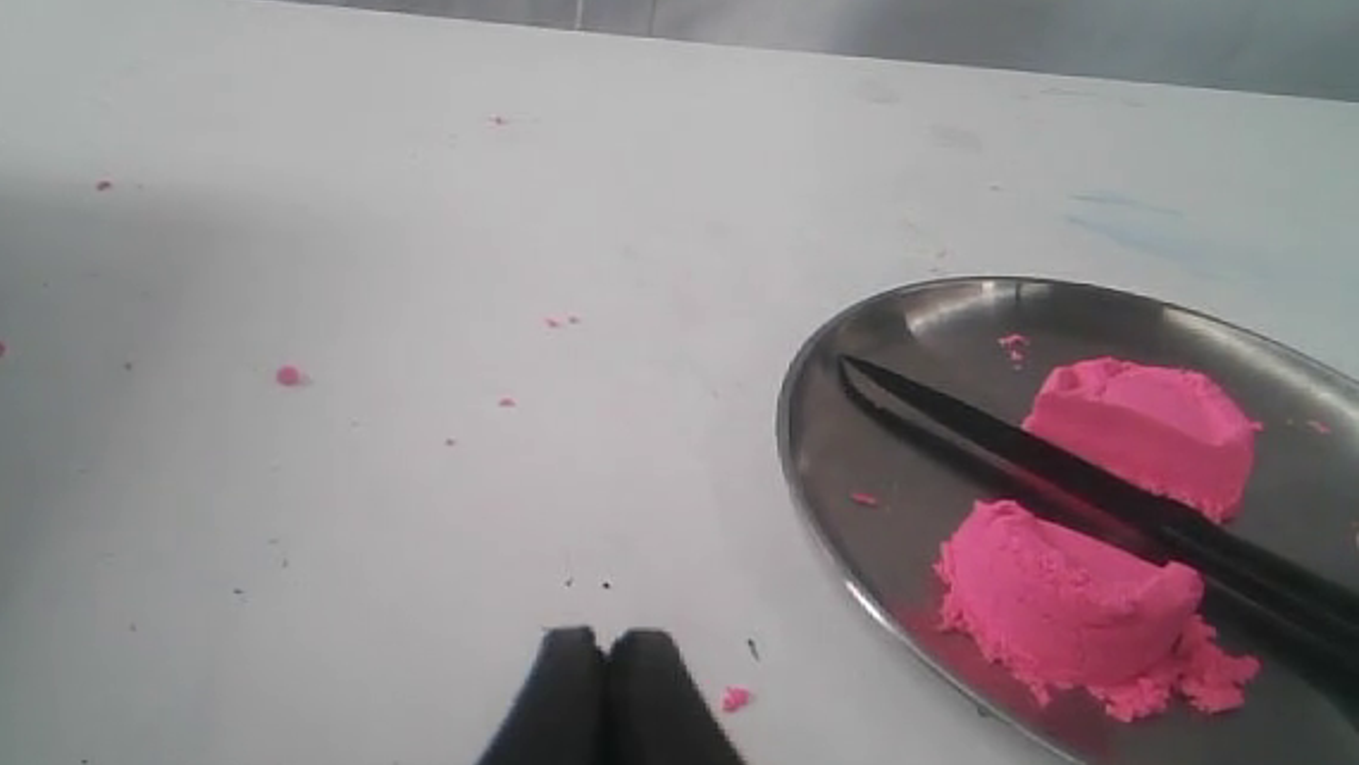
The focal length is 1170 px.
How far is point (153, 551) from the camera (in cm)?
34.4
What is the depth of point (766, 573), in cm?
37.2
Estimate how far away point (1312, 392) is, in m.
0.46
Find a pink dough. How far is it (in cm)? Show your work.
Location: (1164, 430)
Endpoints: (1123, 478), (1178, 370)
Apparent size = sqrt((1178 - 1123)^2 + (478 - 370)^2) = 121 px
True size: about 4.0 cm
Distance from the camera = focal length * true size / apparent size = 1170 * 4.0 / 121 = 38.7 cm
